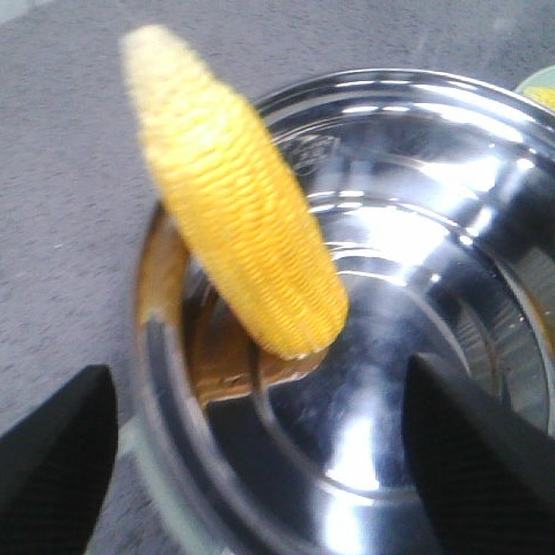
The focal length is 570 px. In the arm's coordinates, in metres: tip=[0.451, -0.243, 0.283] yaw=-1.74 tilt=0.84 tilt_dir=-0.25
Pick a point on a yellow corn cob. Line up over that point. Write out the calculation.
Yellow corn cob: at (234, 199)
Spot straight below the gripper: (228, 451)
Gap right in the picture ≈ -0.003 m
Gap up in the picture ≈ 0.072 m
Picture right, in the arm's axes = (cos(yaw), sin(yaw)) = (cos(-1.74), sin(-1.74)) = (-0.168, -0.986)
Picture up, in the arm's axes = (-sin(yaw), cos(yaw)) = (0.986, -0.168)
Move = gap right × picture right + gap up × picture up = -0.003 × (-0.168, -0.986) + 0.072 × (0.986, -0.168) = (0.071, -0.009) m
Goal = tip + move = (0.451, -0.243) + (0.071, -0.009) = (0.522, -0.252) m
Distance to move = √(0.071² + (-0.009)²) = 0.072 m
Lined up already (within 0.02 m)? 0.072 ≥ 0.02, so no
